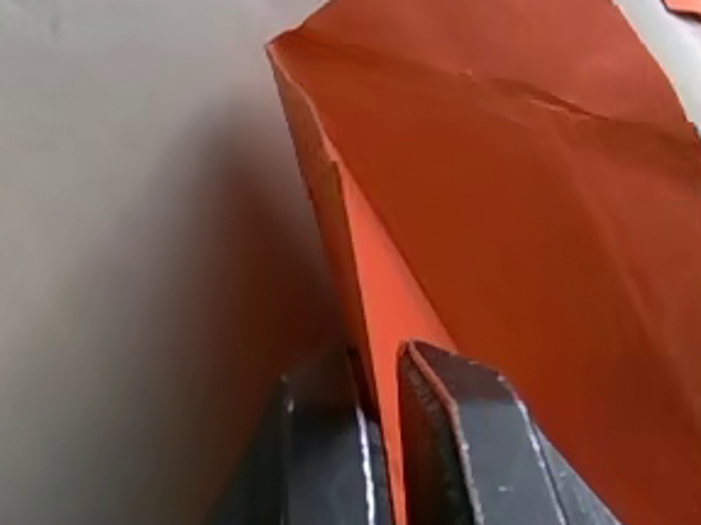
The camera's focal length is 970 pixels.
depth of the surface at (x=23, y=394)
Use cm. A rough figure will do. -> Approx. 9 cm
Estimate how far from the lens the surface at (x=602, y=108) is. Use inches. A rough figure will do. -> Approx. 7 in
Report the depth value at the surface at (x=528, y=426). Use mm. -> Approx. 77 mm
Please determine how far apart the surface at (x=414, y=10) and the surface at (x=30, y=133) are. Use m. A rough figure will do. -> Approx. 0.06 m
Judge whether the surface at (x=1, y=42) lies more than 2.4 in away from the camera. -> Yes
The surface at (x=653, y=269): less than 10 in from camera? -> Yes
